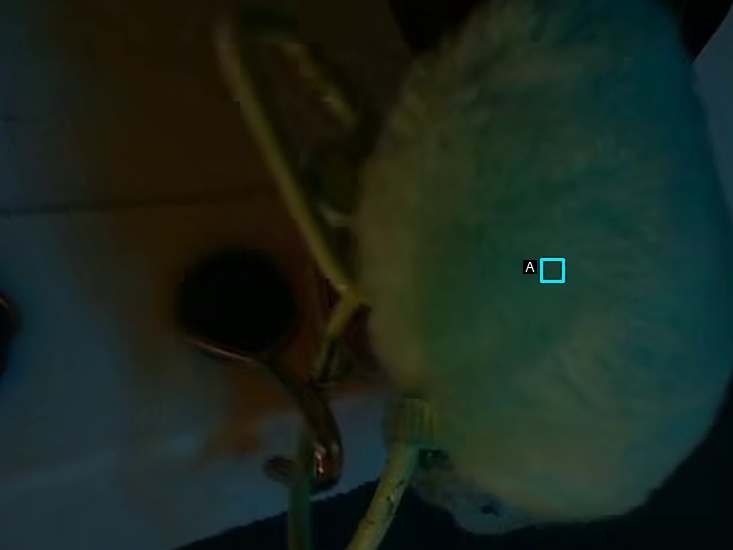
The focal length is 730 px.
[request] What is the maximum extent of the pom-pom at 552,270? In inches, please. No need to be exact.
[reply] About 2 inches
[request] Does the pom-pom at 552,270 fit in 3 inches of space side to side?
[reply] Yes
